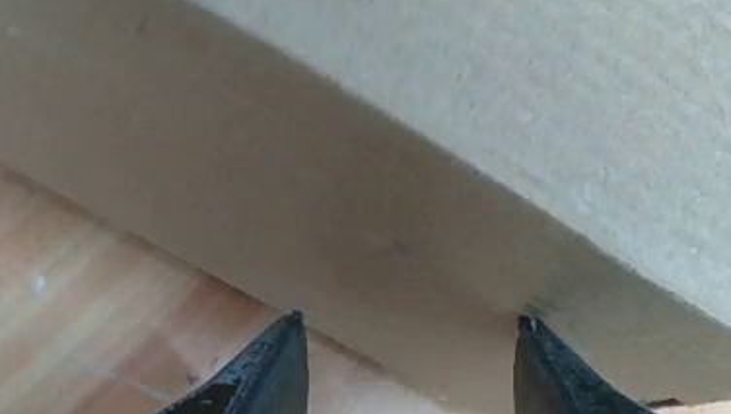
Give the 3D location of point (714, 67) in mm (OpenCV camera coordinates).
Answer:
(60, -24, 141)

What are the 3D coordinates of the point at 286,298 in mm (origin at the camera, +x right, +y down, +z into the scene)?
(-16, 20, 180)

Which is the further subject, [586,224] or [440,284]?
[440,284]

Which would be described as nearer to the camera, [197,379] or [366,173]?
[366,173]

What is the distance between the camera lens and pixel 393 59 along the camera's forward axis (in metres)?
0.113

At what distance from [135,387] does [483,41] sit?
0.352 ft

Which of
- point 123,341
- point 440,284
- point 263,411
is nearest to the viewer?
point 263,411

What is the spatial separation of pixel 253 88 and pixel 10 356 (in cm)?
9.1

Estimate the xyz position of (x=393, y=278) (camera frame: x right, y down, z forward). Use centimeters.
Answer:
(0.5, 1.3, 15.3)

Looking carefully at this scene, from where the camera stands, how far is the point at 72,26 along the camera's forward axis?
4.69 inches

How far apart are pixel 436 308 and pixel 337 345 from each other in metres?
0.045

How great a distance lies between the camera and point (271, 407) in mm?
106

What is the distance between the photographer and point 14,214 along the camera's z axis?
178 millimetres

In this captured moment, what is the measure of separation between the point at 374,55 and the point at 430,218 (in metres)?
0.029

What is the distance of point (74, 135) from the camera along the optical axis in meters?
0.150

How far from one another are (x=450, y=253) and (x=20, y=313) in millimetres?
92

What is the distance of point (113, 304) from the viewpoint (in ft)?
0.593

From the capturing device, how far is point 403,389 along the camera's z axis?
7.86 inches

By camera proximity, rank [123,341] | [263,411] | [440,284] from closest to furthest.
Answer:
1. [263,411]
2. [440,284]
3. [123,341]

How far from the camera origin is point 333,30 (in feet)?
0.363

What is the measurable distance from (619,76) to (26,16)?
8.9 centimetres

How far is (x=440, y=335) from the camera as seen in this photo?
0.555 ft

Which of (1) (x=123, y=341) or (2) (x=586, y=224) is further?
(1) (x=123, y=341)
